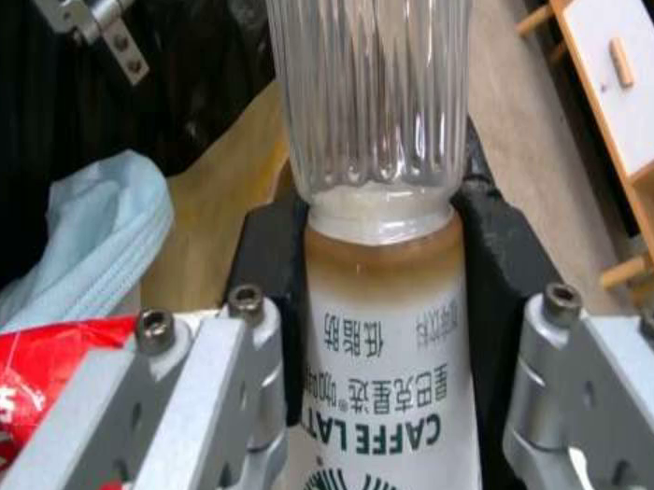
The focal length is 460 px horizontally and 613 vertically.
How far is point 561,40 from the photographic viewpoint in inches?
65.40

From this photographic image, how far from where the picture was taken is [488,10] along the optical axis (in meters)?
1.450

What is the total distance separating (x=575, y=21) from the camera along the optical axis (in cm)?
132.9

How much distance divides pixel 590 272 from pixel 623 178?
206mm

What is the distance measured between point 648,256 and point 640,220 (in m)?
0.077

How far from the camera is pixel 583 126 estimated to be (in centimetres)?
155.8

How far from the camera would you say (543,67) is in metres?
1.543

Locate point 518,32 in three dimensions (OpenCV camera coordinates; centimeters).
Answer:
(66.3, -55.3, 152.2)

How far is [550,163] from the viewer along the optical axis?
1.320 meters

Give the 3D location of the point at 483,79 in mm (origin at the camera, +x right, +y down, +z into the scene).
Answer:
(441, -351, 1254)

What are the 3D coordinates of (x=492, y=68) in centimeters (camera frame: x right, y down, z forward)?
(49.3, -39.5, 131.9)

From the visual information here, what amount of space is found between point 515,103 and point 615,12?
327 mm

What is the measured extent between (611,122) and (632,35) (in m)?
0.187

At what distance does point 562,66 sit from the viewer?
1.652 meters

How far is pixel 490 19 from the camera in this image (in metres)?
1.440

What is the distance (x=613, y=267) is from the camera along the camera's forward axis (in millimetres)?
1312
